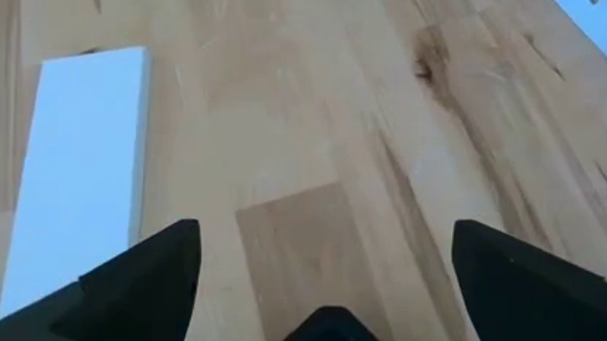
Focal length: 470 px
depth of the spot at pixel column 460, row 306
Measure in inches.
6.5 in

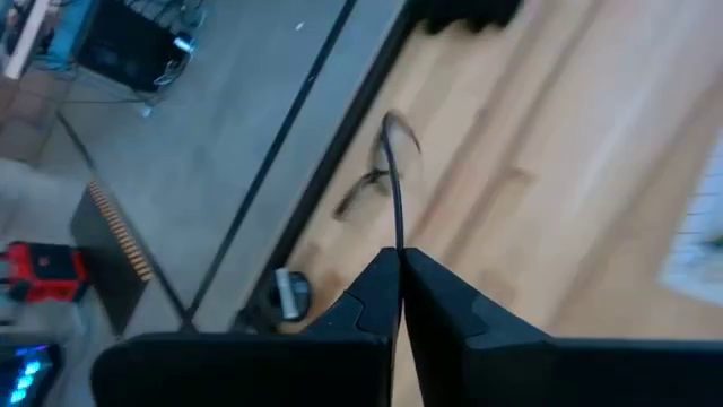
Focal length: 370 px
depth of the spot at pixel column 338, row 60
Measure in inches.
64.6 in

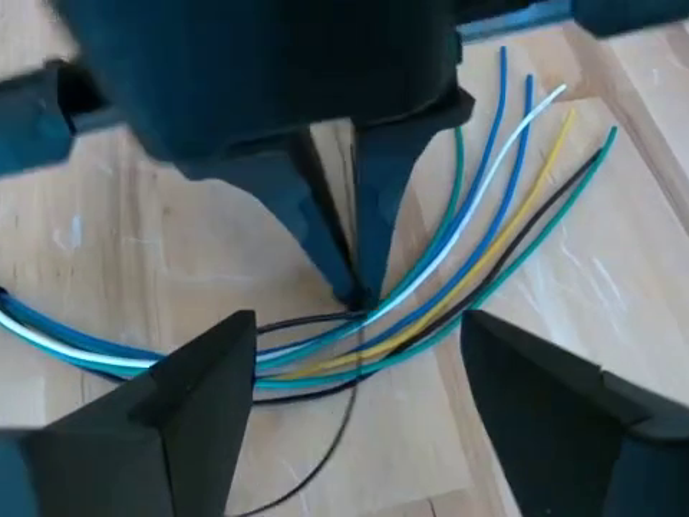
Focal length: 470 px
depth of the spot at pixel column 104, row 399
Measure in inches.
2.4 in

